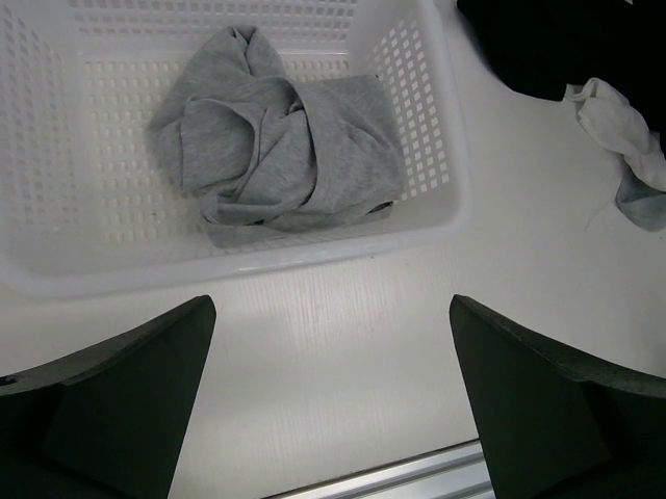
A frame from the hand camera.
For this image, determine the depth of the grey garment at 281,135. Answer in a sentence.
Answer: The grey garment at 281,135 has a depth from the camera of 32.1 cm.
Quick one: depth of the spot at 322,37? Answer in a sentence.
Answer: In camera coordinates, the spot at 322,37 has a depth of 41.6 cm.
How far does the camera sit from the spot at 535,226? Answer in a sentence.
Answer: The photo places the spot at 535,226 at a depth of 48.1 cm.
